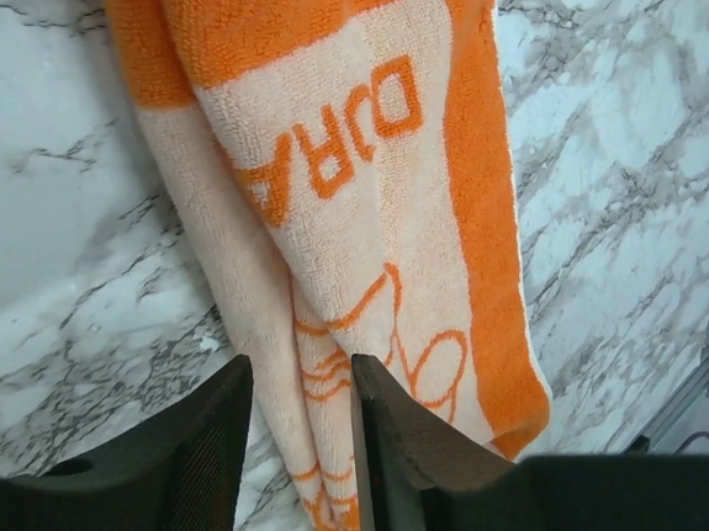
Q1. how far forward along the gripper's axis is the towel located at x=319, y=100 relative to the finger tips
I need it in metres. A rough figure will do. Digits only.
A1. 0.08

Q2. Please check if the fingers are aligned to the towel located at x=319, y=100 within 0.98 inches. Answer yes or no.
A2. No

